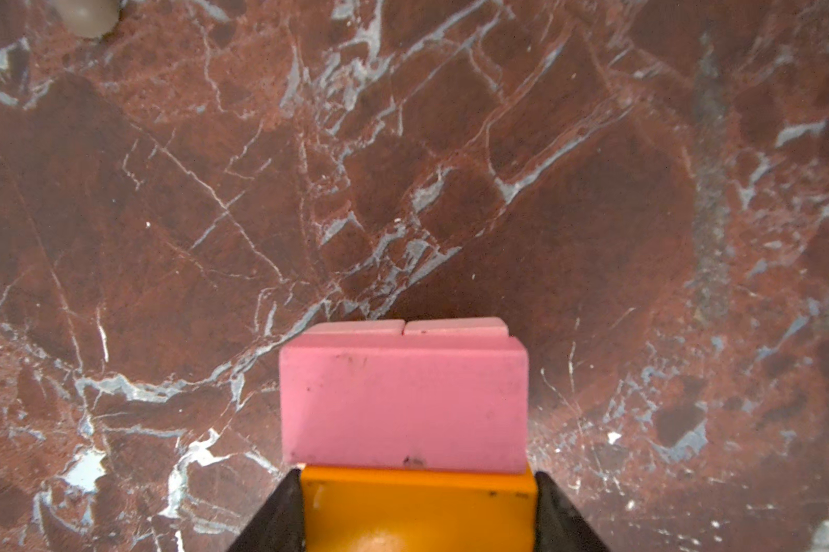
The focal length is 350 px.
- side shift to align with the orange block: 0.1 in right
